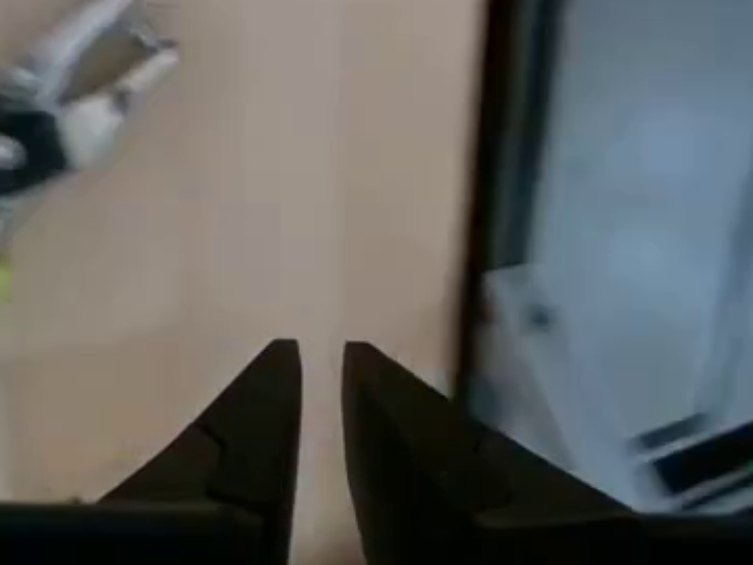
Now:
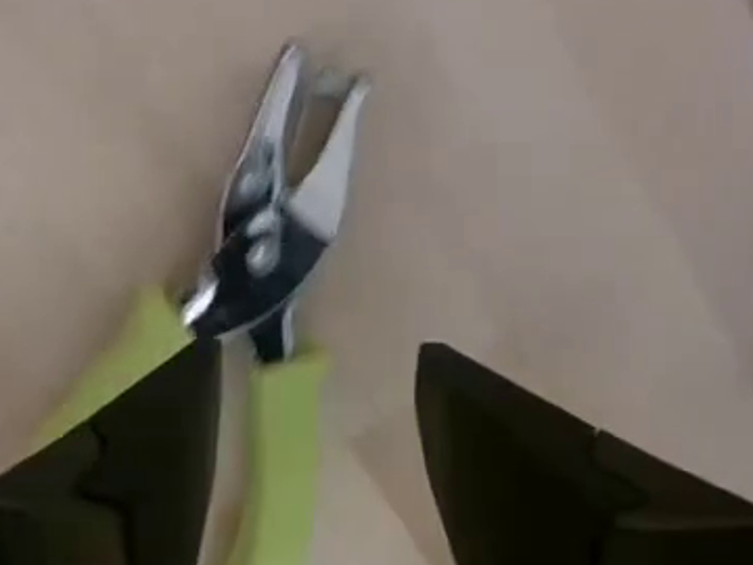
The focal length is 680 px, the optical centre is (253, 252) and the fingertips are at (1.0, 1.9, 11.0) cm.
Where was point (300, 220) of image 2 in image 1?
[58, 138]
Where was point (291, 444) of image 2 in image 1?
out of view
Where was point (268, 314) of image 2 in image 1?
out of view
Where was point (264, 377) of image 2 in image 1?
out of view
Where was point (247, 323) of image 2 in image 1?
out of view
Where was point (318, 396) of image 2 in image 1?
out of view
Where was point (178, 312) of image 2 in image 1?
out of view
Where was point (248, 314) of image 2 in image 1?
out of view
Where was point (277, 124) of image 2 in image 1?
[75, 40]
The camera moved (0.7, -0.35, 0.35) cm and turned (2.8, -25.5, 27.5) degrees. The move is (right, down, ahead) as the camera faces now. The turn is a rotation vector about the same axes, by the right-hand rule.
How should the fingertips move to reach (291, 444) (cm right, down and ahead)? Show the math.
Same point in image 1: out of view, so can't triangulate
Depth by eye ≈ 14.9 cm
Right of the camera = (x - centre x) × depth / focal length = (291 - 253) × 14.9 / 680 = 0.8 cm
Down from the camera = (y - centre y) × depth / focal length = (444 - 252) × 14.9 / 680 = 4.2 cm
From the fingertips = (right, down, depth) - fingertips = (0.8, 4.2, 14.9) - (1.0, 1.9, 11.0) = (-0.2, 2.3, 3.9) cm
Between the fingers? no
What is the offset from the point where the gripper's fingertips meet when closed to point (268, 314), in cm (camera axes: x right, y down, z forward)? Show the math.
Same point in image 1: out of view, so can't triangulate
Depth by eye ≈ 14.7 cm
Right of the camera = (x - centre x) × depth / focal length = (268 - 253) × 14.7 / 680 = 0.3 cm
Down from the camera = (y - centre y) × depth / focal length = (314 - 252) × 14.7 / 680 = 1.3 cm
From the fingertips = (right, down, depth) - fingertips = (0.3, 1.3, 14.7) - (1.0, 1.9, 11.0) = (-0.7, -0.6, 3.7) cm
Between the fingers? no
